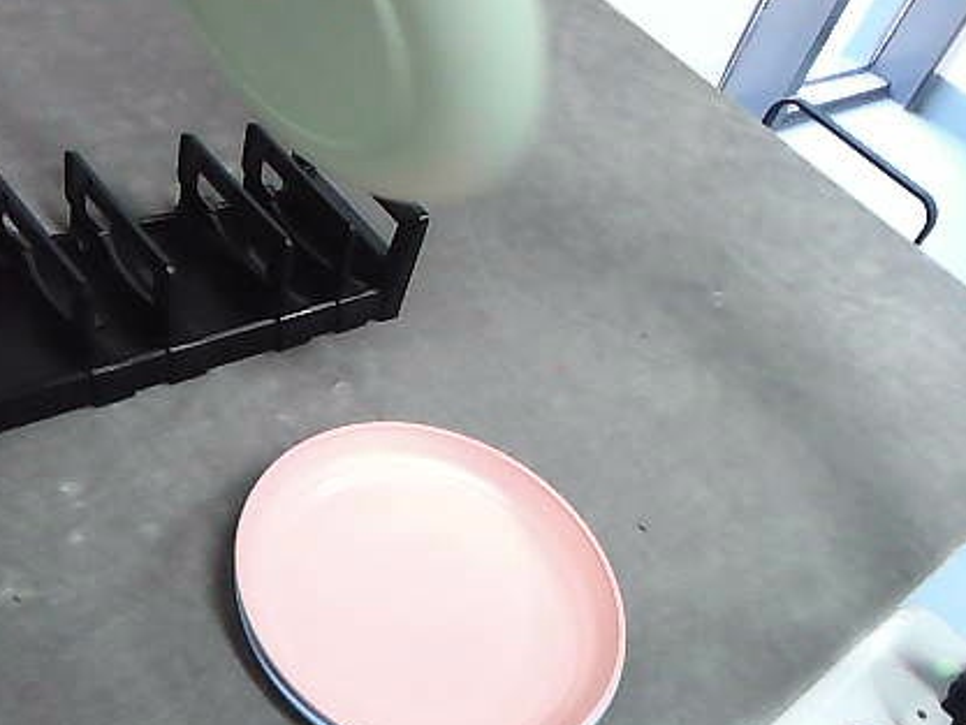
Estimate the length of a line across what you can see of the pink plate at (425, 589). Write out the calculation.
Actual size ≈ 20.0 cm
Edges: (236, 531), (621, 659)
Apparent size = √((621 - 236)² + (659 - 531)²) = 406 px
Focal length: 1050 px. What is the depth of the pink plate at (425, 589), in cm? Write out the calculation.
Depth = focal length × actual size / apparent size = 1050 × 20.0 / 406 = 51.7 cm
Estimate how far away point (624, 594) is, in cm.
59.5
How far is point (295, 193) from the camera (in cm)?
65.8
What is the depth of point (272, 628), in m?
0.492
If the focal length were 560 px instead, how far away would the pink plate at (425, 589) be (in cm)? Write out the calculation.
Depth = focal length × actual size / apparent size = 560 × 20.0 / 406 = 27.6 cm
